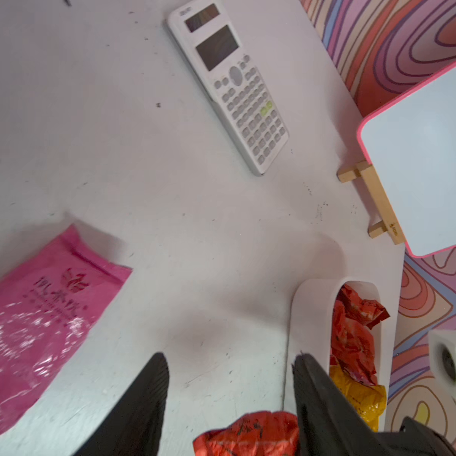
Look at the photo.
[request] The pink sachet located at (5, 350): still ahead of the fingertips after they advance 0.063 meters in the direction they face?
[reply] no
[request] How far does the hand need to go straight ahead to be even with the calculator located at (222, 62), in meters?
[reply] Approximately 0.243 meters.
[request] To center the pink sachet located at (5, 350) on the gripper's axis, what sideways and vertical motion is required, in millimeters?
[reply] Shift 122 millimeters to the left and 31 millimeters down.
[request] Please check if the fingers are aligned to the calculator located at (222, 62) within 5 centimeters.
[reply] no
